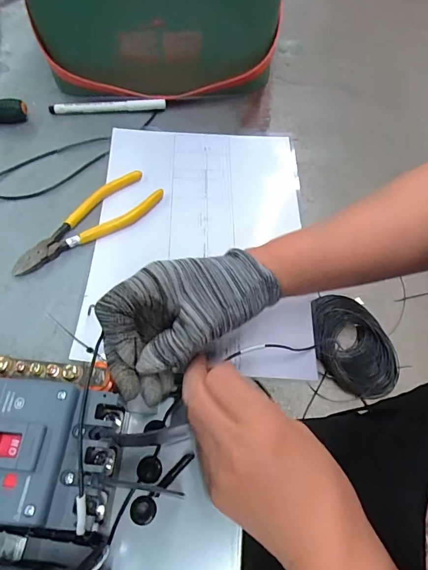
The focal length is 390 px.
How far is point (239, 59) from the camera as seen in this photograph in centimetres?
50.7

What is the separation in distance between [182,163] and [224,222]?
0.094 m

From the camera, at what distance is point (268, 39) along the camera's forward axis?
0.486m

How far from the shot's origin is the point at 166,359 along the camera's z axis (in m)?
0.264

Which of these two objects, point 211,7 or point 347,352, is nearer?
point 211,7

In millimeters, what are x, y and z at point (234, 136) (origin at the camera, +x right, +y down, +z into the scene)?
(25, -178, 473)

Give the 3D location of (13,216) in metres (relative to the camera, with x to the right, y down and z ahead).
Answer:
(-0.206, -0.070, 0.404)

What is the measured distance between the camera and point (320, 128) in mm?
1399

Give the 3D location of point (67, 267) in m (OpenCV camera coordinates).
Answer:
(-0.139, -0.017, 0.375)

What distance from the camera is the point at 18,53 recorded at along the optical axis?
53.9 cm

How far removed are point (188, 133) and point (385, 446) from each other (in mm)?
385

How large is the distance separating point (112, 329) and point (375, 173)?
4.398ft

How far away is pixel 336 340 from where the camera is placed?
977 mm

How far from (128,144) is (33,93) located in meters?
0.166

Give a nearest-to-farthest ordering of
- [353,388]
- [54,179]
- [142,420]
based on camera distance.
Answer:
[142,420]
[54,179]
[353,388]

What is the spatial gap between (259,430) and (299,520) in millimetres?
53

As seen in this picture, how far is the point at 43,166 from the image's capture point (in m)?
0.435

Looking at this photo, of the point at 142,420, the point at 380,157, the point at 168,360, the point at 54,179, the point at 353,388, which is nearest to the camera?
the point at 168,360

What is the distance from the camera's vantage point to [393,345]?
987 mm

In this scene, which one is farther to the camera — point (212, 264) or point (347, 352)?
point (347, 352)

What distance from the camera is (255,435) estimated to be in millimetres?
224

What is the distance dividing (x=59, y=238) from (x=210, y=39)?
304mm
